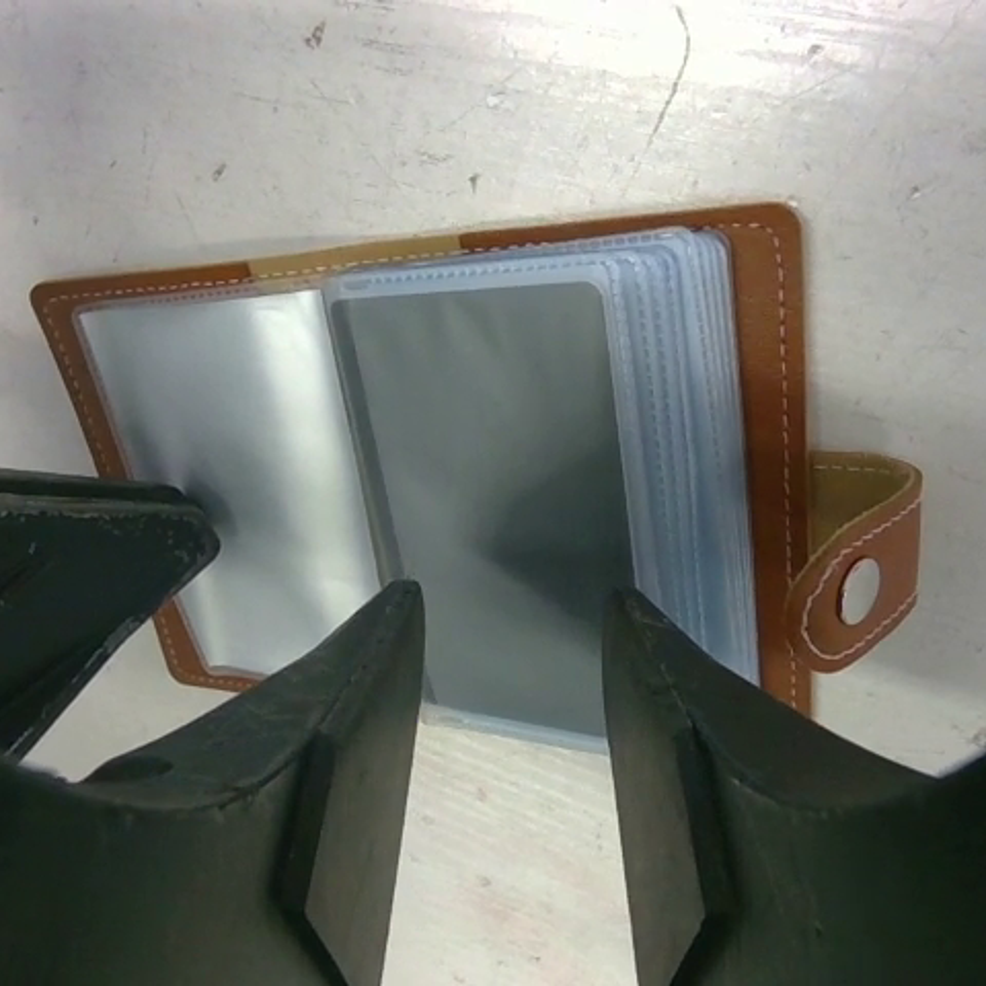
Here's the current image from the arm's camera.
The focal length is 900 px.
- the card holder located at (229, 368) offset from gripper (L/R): 2 inches left
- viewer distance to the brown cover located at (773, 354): 6 inches
